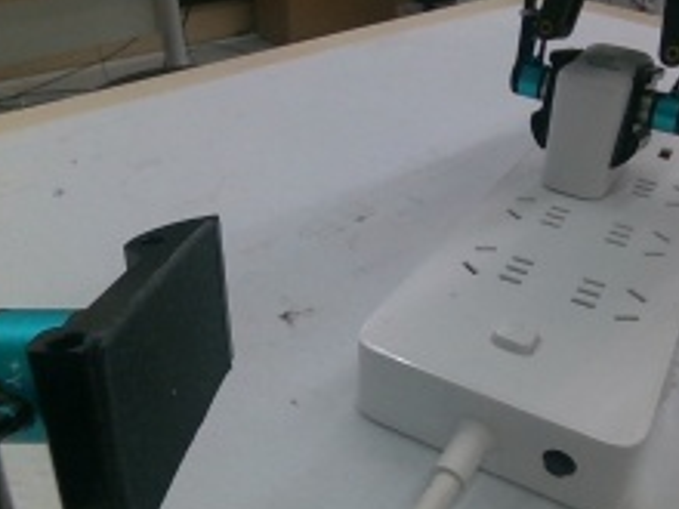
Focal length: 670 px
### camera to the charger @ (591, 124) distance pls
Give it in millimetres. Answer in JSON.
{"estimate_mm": 250}

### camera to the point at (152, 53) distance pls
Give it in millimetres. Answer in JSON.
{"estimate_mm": 2429}

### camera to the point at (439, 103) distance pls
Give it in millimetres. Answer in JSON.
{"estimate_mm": 431}

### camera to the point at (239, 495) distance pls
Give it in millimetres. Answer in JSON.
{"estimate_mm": 192}

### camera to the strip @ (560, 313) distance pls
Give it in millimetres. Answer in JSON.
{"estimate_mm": 206}

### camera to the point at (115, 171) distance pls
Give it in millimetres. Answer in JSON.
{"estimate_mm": 360}

